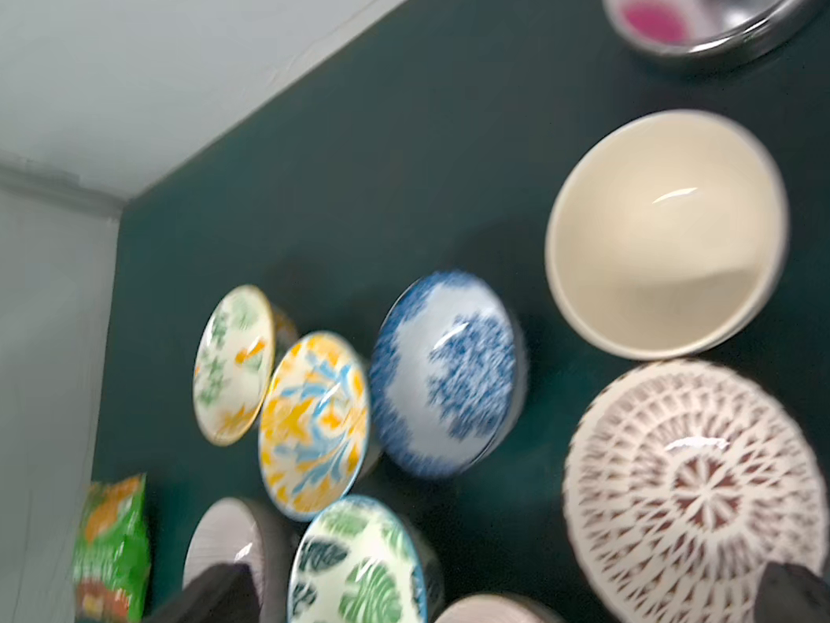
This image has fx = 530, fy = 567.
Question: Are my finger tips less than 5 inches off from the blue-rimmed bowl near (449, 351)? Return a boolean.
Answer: false

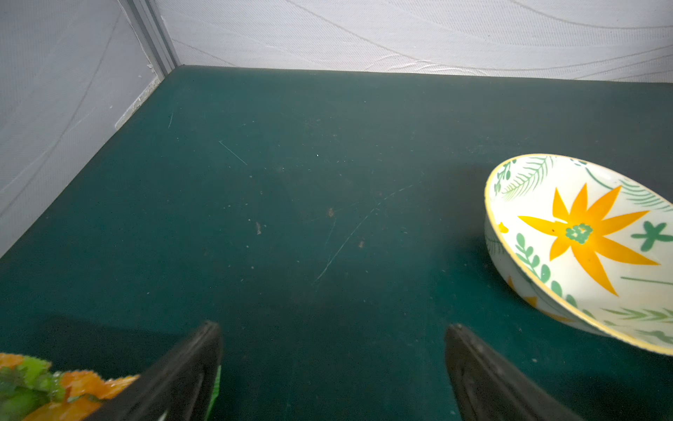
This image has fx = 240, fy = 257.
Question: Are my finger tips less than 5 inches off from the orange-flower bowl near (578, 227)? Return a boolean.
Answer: false

